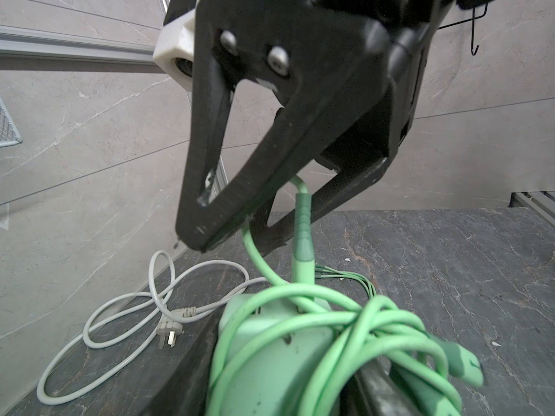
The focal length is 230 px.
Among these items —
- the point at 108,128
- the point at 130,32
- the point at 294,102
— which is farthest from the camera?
the point at 130,32

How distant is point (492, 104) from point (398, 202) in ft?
0.842

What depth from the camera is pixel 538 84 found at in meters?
0.414

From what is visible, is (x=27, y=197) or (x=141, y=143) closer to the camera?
(x=27, y=197)

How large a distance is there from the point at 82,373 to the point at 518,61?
85.5 cm

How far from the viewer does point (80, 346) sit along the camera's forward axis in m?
0.377

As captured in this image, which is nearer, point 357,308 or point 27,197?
point 357,308

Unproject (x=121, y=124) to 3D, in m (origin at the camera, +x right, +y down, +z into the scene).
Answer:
(-0.319, -0.161, 0.473)

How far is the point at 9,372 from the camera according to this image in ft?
1.097

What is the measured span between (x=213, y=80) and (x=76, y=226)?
46.3 cm

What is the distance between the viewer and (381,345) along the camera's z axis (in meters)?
0.065

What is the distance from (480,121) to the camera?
1.526 ft

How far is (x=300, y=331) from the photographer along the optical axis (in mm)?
71

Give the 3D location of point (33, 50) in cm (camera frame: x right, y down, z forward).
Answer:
(-35.6, -21.4, 33.4)

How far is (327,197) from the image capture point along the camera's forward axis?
113mm

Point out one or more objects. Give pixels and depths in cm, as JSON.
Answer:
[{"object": "plug", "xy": [167, 331], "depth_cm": 34.3}, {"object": "pale green charger", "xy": [272, 360], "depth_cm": 6.9}]

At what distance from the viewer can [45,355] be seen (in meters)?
0.367

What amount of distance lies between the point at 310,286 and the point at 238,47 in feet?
0.245
